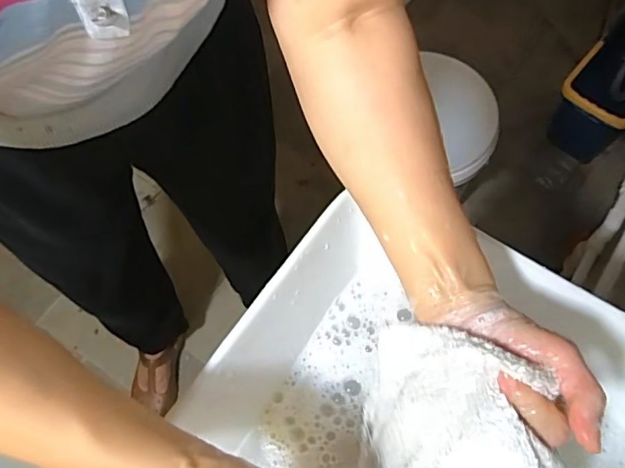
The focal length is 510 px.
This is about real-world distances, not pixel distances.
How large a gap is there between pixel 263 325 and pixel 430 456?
169 mm

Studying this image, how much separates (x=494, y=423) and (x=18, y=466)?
111.9 cm

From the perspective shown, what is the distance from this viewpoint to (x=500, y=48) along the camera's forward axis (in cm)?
170.9

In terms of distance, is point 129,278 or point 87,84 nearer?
point 87,84

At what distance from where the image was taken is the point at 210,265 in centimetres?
132.2

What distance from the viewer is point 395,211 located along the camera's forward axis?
343 millimetres

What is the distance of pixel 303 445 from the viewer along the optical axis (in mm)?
422

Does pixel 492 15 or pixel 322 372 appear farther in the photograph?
pixel 492 15

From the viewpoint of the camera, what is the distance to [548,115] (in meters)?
1.557

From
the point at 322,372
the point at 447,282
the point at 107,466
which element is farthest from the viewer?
the point at 322,372

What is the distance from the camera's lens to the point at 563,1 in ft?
5.507

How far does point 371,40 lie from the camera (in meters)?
0.336

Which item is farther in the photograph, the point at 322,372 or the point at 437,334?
the point at 322,372

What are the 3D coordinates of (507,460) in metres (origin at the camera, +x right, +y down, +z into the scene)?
(0.111, 0.128, 0.268)

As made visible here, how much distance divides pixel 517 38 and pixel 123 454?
5.872ft

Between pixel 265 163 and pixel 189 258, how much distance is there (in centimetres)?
63.3

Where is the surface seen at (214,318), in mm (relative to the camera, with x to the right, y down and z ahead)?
(-242, 215, 1273)

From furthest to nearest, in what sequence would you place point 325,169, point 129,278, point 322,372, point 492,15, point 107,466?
point 492,15 > point 325,169 > point 129,278 > point 322,372 > point 107,466

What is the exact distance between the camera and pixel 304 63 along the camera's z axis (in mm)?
353

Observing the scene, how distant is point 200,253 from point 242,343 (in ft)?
3.133

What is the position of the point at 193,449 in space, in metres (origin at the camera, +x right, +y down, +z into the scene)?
(-0.067, 0.123, 0.281)

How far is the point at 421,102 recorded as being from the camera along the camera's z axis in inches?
13.45

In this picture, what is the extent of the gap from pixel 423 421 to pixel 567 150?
4.700 ft
